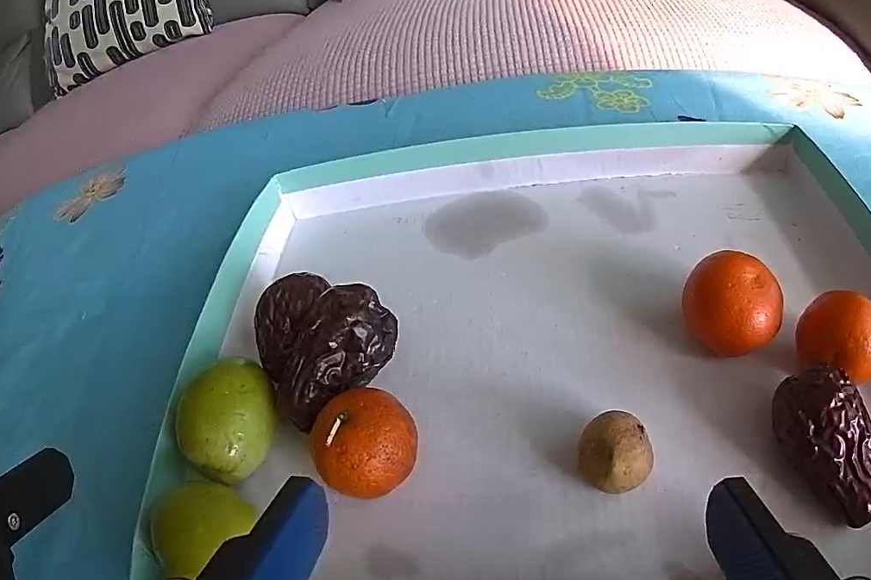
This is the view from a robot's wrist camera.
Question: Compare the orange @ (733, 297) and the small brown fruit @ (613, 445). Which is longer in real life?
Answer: the orange

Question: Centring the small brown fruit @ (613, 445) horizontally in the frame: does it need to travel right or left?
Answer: left

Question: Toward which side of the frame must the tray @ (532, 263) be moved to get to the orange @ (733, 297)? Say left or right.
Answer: right

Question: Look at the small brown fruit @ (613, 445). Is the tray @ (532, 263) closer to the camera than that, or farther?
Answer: farther

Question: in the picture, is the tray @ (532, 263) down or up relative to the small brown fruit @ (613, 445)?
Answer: up

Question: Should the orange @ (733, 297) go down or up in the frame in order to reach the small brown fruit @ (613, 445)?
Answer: down

